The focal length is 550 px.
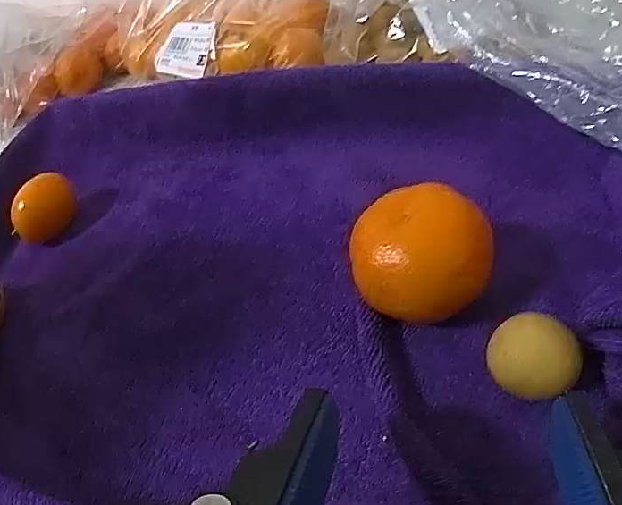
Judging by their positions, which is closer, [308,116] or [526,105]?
[526,105]

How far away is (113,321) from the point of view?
206 millimetres

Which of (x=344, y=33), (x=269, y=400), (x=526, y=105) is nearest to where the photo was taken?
(x=269, y=400)

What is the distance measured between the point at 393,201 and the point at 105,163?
19.6 centimetres

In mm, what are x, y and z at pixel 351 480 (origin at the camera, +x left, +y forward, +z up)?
(-9, 138, -60)

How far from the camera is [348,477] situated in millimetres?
139

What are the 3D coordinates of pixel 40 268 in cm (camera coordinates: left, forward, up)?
(13.3, 24.6, -0.7)

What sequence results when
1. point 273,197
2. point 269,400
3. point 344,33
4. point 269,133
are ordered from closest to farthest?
point 269,400, point 273,197, point 269,133, point 344,33

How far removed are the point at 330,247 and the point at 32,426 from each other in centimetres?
13.3

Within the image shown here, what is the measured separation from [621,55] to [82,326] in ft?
0.778

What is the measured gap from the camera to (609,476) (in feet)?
0.239

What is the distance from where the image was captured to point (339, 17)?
302mm

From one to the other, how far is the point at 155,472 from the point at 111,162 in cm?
18.6

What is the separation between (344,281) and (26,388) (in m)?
0.135

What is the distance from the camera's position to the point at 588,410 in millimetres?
90

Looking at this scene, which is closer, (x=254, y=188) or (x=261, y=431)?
(x=261, y=431)

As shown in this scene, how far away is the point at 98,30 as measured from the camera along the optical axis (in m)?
0.404

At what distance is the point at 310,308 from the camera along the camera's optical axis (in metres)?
0.183

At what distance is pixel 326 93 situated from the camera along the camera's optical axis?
0.240 metres

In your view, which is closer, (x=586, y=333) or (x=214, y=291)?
(x=586, y=333)

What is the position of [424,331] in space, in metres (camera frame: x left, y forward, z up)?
(-0.034, 0.163, -0.024)

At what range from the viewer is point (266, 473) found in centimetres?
9.0

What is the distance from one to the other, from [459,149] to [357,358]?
102mm
